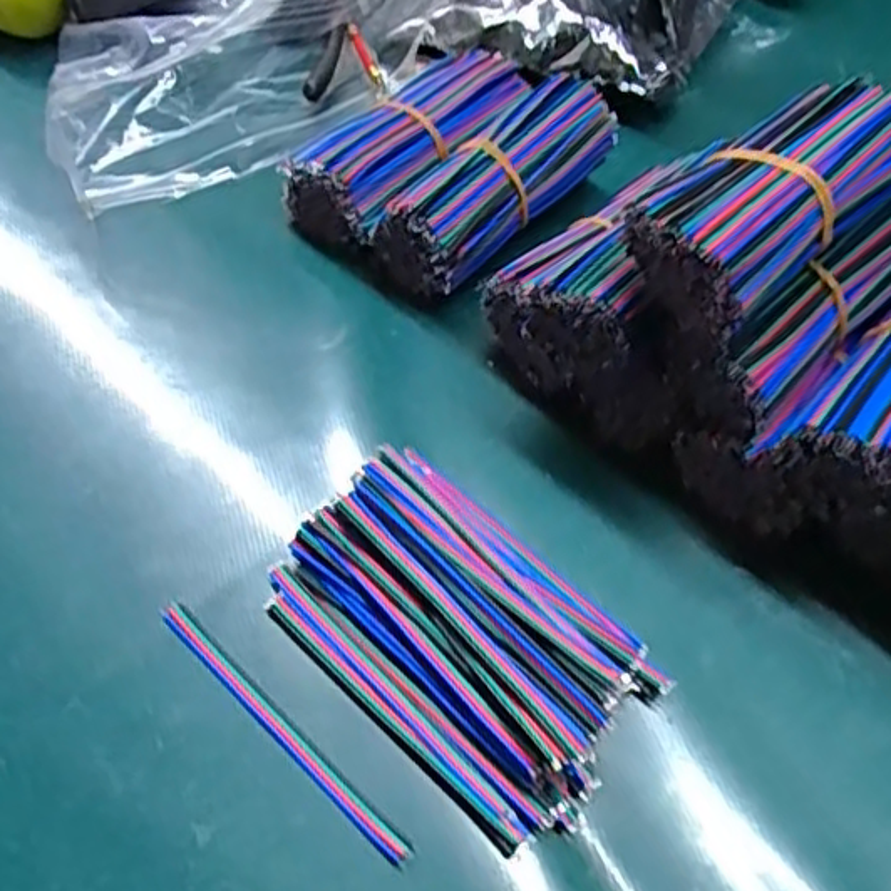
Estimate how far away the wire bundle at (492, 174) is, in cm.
35.6
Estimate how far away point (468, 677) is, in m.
0.254
